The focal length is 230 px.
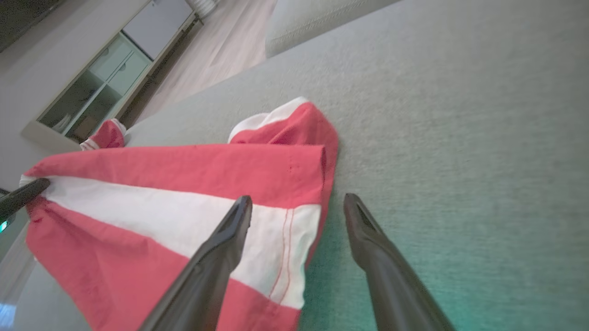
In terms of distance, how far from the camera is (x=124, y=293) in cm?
15.7

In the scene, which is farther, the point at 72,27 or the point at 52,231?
the point at 72,27

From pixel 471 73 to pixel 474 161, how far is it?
68 mm

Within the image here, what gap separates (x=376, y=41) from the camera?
0.208 metres

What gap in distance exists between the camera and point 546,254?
0.284 feet

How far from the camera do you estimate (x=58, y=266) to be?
17.8cm

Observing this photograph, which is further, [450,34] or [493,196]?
[450,34]

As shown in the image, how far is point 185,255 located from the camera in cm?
14.8

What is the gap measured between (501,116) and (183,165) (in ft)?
0.679

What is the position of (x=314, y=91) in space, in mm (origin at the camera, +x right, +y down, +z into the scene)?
(18, -85, 209)

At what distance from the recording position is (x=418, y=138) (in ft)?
0.446

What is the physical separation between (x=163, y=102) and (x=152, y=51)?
63.0 centimetres

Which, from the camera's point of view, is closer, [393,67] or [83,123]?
[393,67]

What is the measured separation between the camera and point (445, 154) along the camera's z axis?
12.4 cm

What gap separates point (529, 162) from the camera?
104 mm

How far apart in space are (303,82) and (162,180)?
0.160 m

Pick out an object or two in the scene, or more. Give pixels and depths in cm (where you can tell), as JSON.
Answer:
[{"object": "glass-door cabinet", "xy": [101, 73]}, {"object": "garment", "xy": [184, 184], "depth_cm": 17.2}]

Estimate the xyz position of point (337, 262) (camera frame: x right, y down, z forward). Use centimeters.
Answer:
(2.4, 4.4, 12.6)
